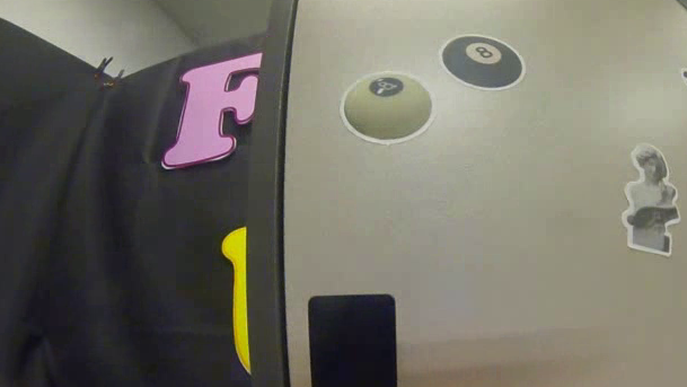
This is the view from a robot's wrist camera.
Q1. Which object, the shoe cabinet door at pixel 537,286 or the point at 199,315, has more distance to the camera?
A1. The point at 199,315 is the farther one.

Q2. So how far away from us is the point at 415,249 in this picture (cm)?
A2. Looks like 15.4 cm.

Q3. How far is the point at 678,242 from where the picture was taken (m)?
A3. 0.130 m or so.

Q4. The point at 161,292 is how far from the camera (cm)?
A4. It's 65.3 cm away.

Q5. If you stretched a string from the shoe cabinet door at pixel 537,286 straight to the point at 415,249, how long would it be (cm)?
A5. It comes to 5.7 cm.

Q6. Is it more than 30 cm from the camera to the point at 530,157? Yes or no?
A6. no

